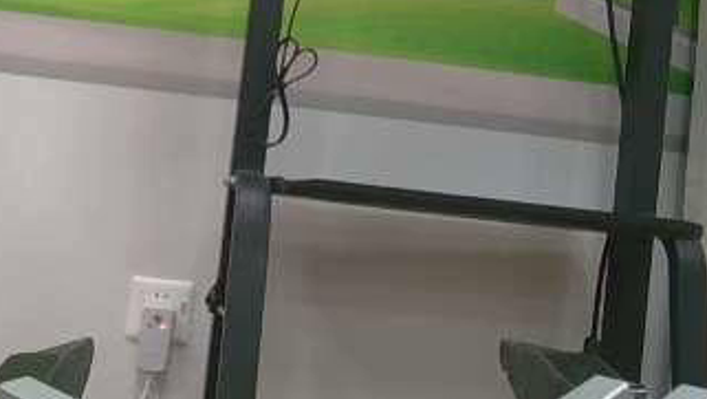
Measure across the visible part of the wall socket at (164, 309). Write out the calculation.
True size ~ 9.0 cm
Endpoints: (129, 306), (195, 312)
Apparent size = sqrt((195 - 129)**2 + (312 - 306)**2) = 66 px
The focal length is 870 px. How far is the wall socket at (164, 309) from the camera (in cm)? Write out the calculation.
Distance from the camera = focal length * true size / apparent size = 870 * 9.0 / 66 = 118.6 cm
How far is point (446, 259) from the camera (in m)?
1.218
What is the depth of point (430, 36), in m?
1.222
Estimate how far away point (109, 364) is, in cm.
117.9
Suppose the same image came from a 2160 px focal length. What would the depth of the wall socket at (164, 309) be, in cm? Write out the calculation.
Distance from the camera = focal length * true size / apparent size = 2160 * 9.0 / 66 = 294.5 cm
